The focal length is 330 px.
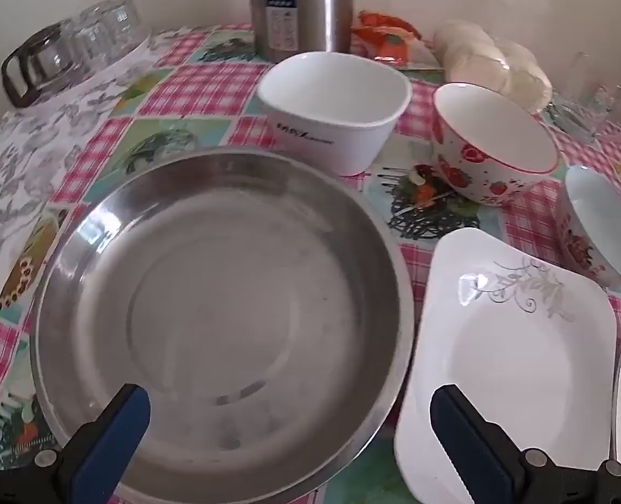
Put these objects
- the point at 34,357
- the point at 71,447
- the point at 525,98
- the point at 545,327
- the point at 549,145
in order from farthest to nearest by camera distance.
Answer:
1. the point at 525,98
2. the point at 549,145
3. the point at 545,327
4. the point at 34,357
5. the point at 71,447

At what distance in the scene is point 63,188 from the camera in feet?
0.85

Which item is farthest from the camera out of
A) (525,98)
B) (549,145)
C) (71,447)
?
(525,98)

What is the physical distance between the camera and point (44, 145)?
0.30m

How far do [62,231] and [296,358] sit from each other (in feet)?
0.75

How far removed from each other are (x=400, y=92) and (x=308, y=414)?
238mm

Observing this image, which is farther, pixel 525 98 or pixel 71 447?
pixel 525 98

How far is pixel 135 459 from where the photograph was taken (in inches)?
5.54

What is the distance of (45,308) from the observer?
16.3cm

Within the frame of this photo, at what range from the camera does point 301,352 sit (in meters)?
0.19

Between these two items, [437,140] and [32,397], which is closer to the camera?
[32,397]

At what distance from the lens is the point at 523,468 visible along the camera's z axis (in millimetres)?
56

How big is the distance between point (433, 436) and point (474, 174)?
6.96 inches

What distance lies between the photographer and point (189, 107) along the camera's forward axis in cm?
31.3

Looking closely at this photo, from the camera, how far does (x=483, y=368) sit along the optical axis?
17.7cm

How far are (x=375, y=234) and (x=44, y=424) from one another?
0.25 meters

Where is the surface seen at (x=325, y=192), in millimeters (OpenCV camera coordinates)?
(10, -39, 217)

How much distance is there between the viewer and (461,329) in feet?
0.62

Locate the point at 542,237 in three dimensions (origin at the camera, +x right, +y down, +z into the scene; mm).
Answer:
(203, -19, 240)

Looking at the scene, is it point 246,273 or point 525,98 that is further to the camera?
point 525,98

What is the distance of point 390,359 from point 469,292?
79 millimetres

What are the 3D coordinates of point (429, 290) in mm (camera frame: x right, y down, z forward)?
(68, 21, 179)

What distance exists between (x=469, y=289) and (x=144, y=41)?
562mm
